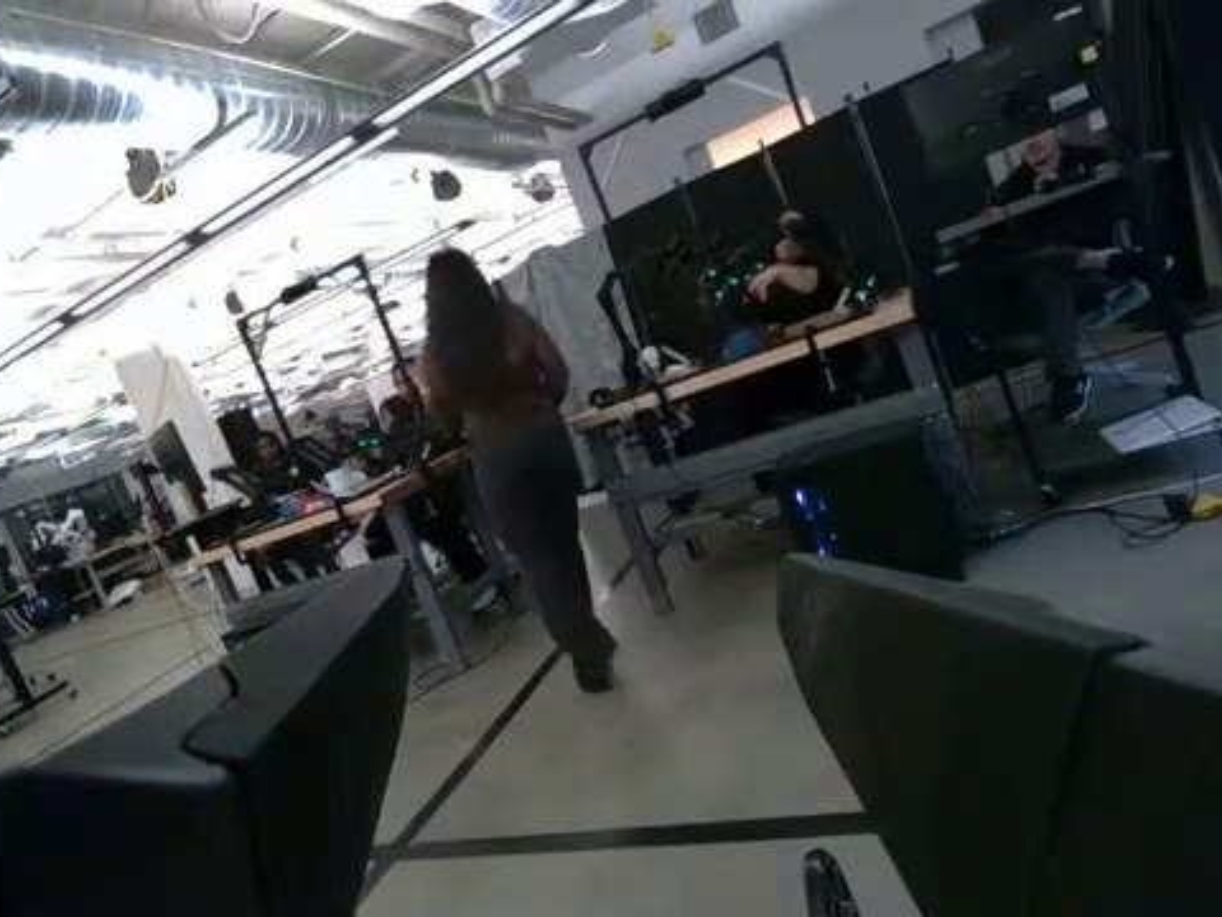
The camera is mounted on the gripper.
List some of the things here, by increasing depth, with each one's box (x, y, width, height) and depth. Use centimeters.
1. black computer tower: [771, 425, 196, 156], 256.8 cm
2. wooden workbench: [568, 290, 348, 143], 260.6 cm
3. wooden workbench: [191, 448, 277, 120], 340.3 cm
4. black ceiling light: [125, 148, 51, 56], 427.5 cm
5. black ceiling light: [430, 171, 33, 33], 522.5 cm

